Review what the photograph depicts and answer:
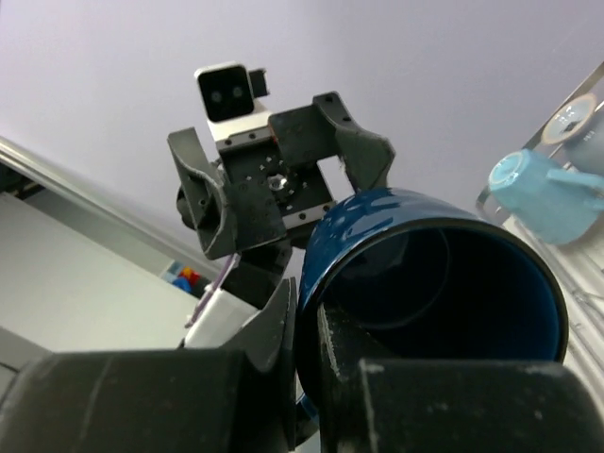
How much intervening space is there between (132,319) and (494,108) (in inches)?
153.14

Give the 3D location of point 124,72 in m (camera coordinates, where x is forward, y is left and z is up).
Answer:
(0.646, 0.326, 0.281)

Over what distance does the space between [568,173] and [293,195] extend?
1.057ft

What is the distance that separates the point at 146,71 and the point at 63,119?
21.3 cm

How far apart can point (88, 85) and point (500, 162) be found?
69.7cm

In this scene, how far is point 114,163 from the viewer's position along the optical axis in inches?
29.26

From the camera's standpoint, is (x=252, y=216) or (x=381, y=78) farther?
(x=381, y=78)

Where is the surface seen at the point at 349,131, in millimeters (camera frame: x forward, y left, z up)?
(247, -27, 67)

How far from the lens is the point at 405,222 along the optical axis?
108 millimetres

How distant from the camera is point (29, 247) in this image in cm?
360.0

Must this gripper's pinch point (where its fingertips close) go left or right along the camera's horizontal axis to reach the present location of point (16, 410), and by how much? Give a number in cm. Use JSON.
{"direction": "left", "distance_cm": 2.3}

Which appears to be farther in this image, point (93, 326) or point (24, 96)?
point (93, 326)

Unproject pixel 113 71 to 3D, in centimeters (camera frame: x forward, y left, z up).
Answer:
(64.7, 34.5, 28.4)

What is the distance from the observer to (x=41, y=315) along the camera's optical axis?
3.32 metres

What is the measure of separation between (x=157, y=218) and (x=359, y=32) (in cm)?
54.2

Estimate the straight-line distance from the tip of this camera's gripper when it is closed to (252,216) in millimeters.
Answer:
125

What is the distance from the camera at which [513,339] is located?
0.449 feet

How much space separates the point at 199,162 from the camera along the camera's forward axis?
203 mm

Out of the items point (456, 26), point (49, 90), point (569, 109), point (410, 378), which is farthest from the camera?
point (49, 90)

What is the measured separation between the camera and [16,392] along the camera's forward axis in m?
0.03

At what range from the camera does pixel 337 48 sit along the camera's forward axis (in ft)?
1.88

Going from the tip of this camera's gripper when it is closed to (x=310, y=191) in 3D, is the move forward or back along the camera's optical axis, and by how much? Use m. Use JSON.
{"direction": "forward", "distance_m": 0.138}

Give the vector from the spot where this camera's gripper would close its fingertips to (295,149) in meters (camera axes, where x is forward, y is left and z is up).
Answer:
(0.136, 0.009, 0.081)

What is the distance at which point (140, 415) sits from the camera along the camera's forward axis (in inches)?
1.38

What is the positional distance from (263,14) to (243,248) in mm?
467

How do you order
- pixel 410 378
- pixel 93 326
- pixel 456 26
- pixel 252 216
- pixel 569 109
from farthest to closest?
pixel 93 326, pixel 456 26, pixel 569 109, pixel 252 216, pixel 410 378

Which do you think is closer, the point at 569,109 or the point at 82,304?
the point at 569,109
